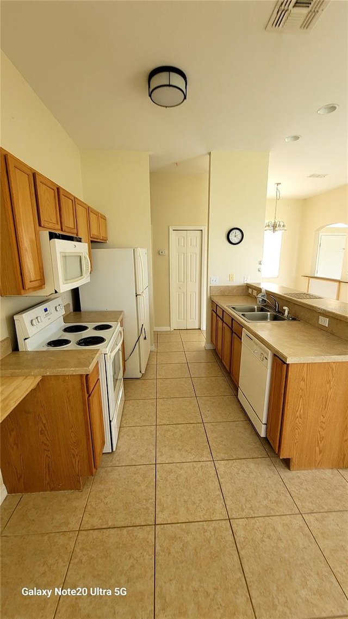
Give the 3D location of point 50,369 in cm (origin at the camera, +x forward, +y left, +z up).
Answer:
(154, 76, -37)

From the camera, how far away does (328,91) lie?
7.20 ft

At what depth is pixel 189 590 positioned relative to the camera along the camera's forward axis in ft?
3.93

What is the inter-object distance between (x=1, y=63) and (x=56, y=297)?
1745 mm

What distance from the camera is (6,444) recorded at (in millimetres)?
1620

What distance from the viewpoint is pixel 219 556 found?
133 centimetres

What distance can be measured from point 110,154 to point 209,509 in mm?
4042

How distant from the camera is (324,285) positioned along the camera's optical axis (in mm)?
5961

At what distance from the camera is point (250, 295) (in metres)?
3.85

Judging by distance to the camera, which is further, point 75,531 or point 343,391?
point 343,391

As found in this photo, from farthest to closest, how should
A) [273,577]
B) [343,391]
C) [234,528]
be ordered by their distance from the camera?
[343,391], [234,528], [273,577]

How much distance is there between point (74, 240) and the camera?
222 centimetres

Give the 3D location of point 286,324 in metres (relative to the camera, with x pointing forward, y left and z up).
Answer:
(2.43, -1.10, -0.15)

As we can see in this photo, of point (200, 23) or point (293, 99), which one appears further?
point (293, 99)

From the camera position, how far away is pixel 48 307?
2.20m

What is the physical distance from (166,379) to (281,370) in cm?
175

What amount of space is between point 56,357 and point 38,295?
1.53ft

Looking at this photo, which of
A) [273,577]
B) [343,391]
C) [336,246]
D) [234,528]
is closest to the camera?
[273,577]

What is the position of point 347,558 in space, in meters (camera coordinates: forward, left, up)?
(1.33, -0.93, -1.34)

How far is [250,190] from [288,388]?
3.04 metres

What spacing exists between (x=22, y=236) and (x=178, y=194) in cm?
373

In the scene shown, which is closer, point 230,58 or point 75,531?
point 75,531

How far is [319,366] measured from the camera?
5.59 feet
